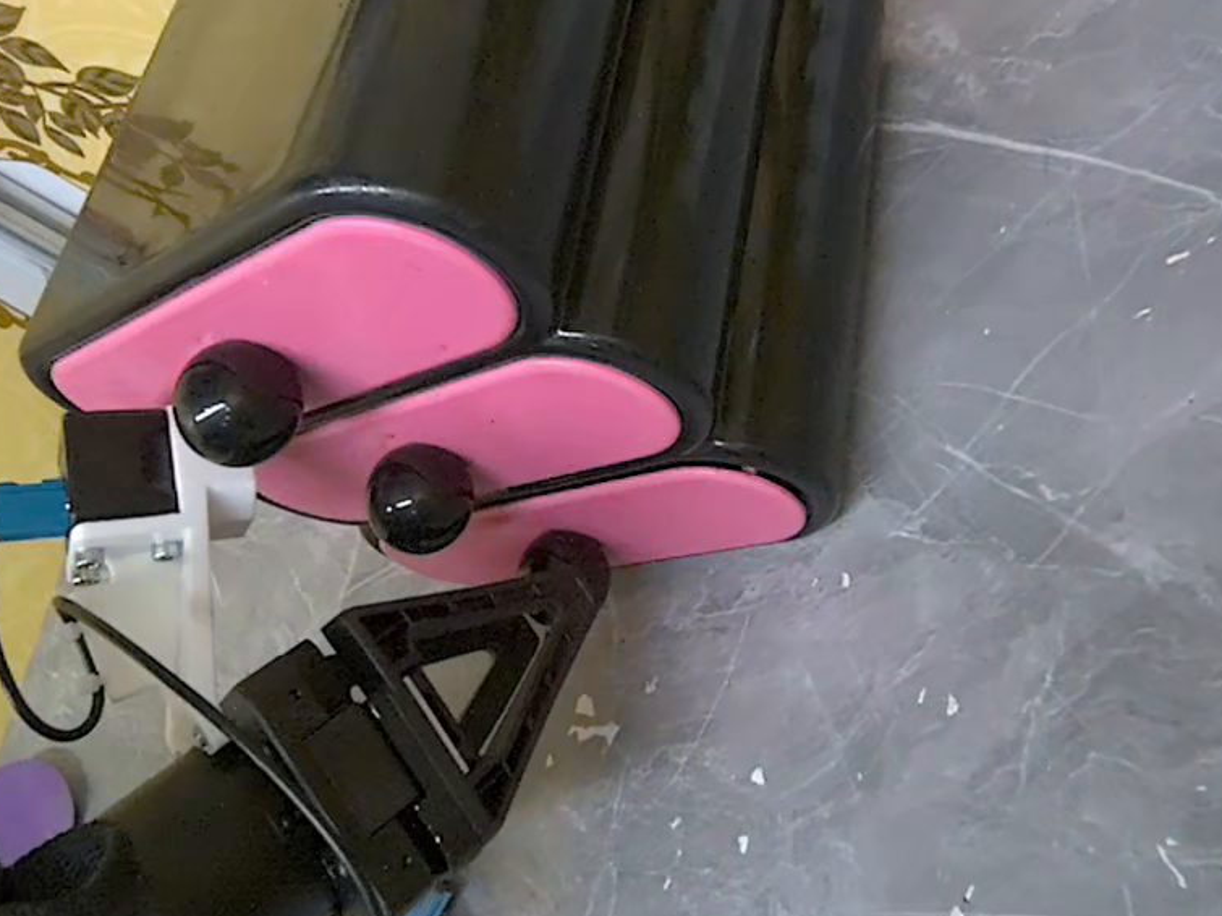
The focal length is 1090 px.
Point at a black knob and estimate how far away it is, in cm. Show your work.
Pixel: (240, 385)
Edges: (237, 342), (237, 466)
Size in pixels = 466 - 342 = 124 px
Real size ≈ 3.0 cm
Distance from the camera = focal length · real size / size in pixels = 1090 · 3.0 / 124 = 26.4 cm
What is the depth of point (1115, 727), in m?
0.26
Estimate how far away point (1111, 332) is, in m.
0.31
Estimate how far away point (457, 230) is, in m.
0.24
